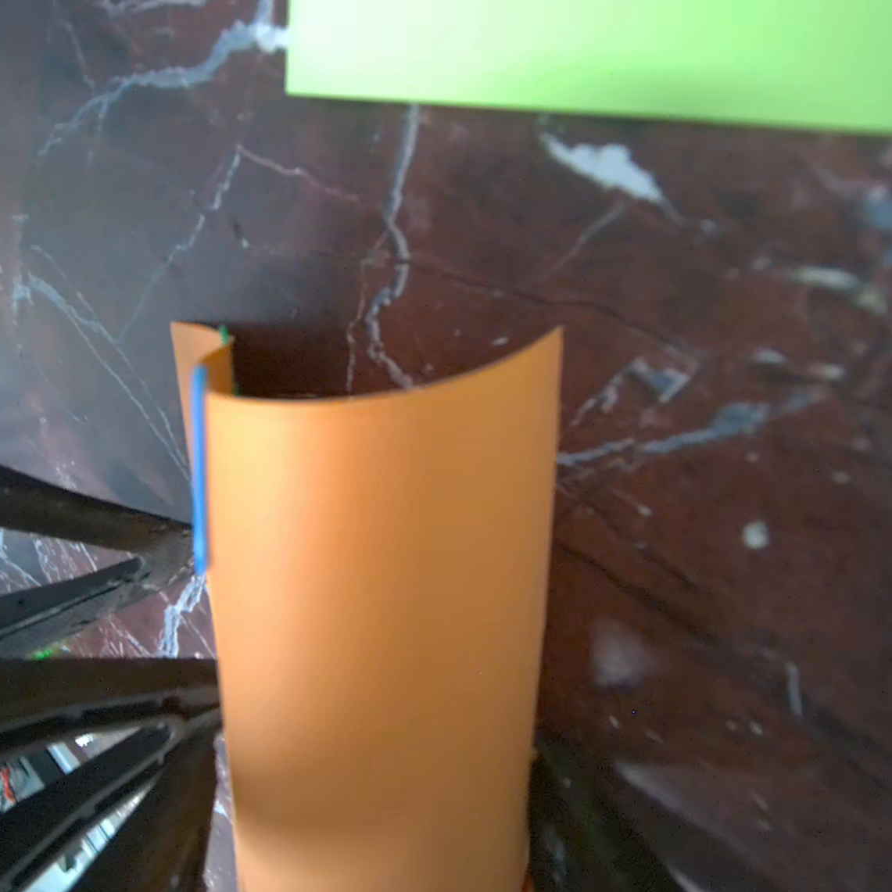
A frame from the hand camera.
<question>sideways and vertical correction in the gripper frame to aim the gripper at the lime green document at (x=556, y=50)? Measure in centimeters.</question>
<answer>2.2 right and 10.1 up</answer>
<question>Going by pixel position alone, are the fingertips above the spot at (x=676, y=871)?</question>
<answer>yes</answer>
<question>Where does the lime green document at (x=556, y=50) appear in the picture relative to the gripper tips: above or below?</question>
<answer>above</answer>
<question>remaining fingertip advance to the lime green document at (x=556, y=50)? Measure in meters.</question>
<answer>0.017</answer>
